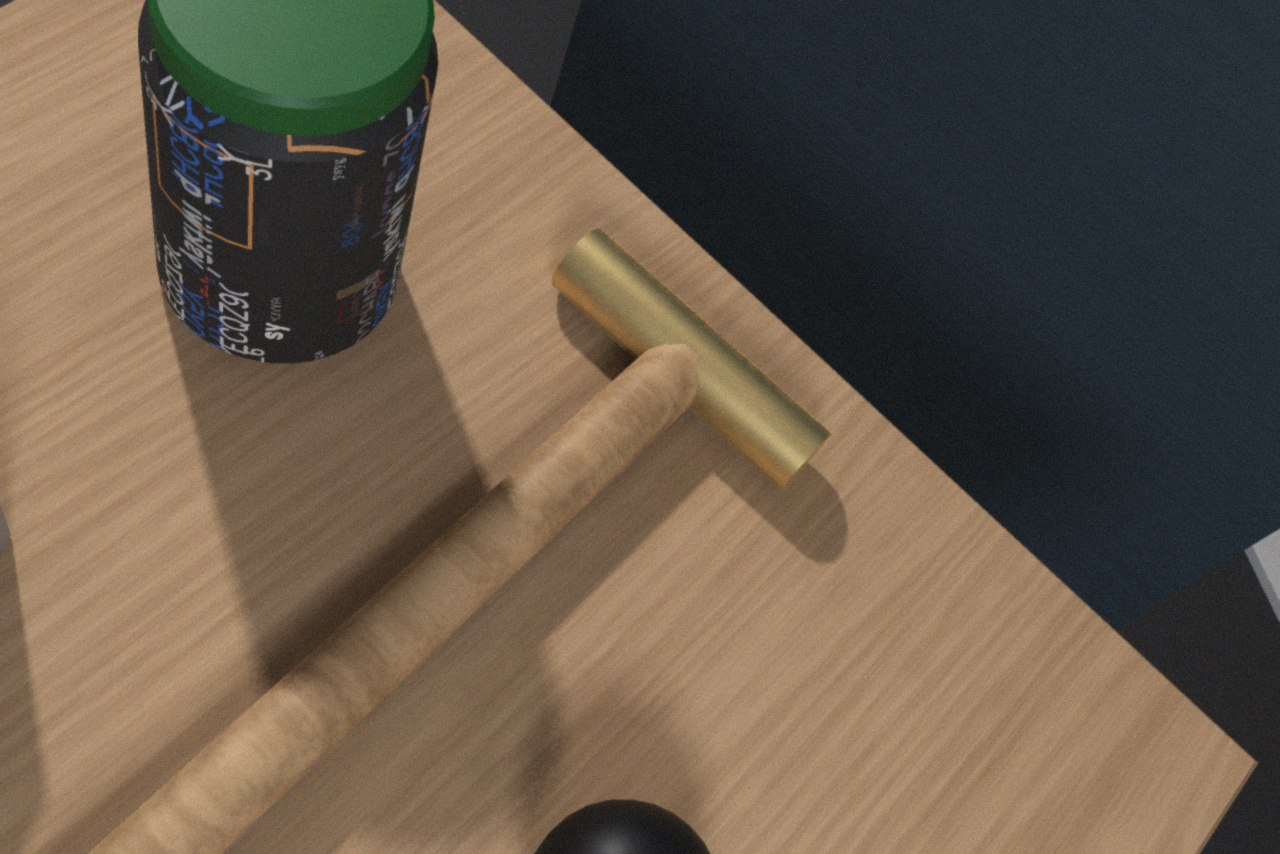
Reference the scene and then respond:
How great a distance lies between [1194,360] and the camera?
75.5 cm

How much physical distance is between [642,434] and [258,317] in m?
0.13

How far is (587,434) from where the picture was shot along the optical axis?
0.46m

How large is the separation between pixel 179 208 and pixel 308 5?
0.07 meters

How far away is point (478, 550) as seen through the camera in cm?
43.4

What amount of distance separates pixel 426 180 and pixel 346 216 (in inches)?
4.85

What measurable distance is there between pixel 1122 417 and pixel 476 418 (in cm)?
47.0

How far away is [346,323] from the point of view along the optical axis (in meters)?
0.46

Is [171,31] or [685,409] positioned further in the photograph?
[685,409]

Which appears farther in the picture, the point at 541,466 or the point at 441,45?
the point at 441,45

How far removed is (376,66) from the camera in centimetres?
37.0

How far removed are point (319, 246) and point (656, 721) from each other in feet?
0.59

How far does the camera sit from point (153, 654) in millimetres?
421

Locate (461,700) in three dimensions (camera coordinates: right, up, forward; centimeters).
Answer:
(-5.5, -8.5, 43.8)

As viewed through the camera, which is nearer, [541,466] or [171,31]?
[171,31]

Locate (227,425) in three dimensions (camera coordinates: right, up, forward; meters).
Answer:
(-0.134, 0.000, 0.460)

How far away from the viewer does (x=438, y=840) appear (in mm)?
417

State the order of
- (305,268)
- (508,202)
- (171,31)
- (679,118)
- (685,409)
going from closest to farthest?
(171,31) → (305,268) → (685,409) → (508,202) → (679,118)

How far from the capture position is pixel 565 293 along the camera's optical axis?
1.652 feet

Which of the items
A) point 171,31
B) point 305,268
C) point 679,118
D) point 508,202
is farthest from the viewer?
point 679,118

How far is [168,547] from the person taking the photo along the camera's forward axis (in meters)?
0.44

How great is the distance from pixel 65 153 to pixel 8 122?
22 millimetres

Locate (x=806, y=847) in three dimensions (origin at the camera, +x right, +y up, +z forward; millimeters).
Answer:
(52, -132, 444)
